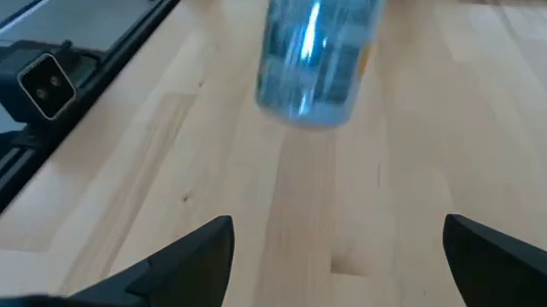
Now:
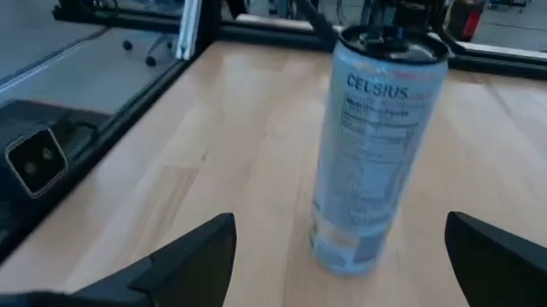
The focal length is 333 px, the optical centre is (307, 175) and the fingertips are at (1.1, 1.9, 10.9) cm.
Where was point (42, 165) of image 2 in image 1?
[52, 91]
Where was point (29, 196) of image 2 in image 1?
[45, 119]
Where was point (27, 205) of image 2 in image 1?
[47, 127]
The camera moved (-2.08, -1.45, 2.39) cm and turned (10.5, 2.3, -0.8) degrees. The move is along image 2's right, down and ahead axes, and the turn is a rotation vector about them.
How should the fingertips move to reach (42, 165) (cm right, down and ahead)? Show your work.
Match in image 1: (52, 91)
Lens distortion: small
Corrected for the turn = (52, 91) rotated by (-10.5, -2.3, 0.8) degrees = (39, 148)
Disparity in y = 148 - 165 = -17 px
Pixels from centre = 148 - 175 = -27 px
Depth = (focal length * move down - pixels from centre * move ahead) / disparity = (333 * (-1.45) - (-27) * 2.39) / (-17) = (-482.85 - (-64.53)) / (-17) = -418.32 / (-17) = 24.6 cm
Right of the camera ~ -19.9 cm
Down from the camera ~ -0.7 cm
From the fingertips = (right, down, depth) - fingertips = (-19.9, -0.7, 24.6) - (1.1, 1.9, 10.9) = (-21.0, -2.6, 13.7) cm
Would closing now pinch that exact spot? no
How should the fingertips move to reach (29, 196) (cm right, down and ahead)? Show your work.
Match in image 1: (45, 119)
Lens distortion: small
Corrected for the turn = (45, 119) rotated by (-10.5, -2.3, 0.8) degrees = (27, 176)
Disparity in y = 176 - 196 = -20 px
Pixels from centre = 176 - 175 = 1 px
Depth = (focal length * move down - pixels from centre * move ahead) / disparity = (333 * (-1.45) - 1 * 2.39) / (-20) = (-482.85 - 2.39) / (-20) = -485.24 / (-20) = 24.3 cm
Right of the camera ~ -20.6 cm
Down from the camera ~ 1.5 cm
From the fingertips = (right, down, depth) - fingertips = (-20.6, 1.5, 24.3) - (1.1, 1.9, 10.9) = (-21.7, -0.4, 13.4) cm
Would closing now pinch that exact spot? no
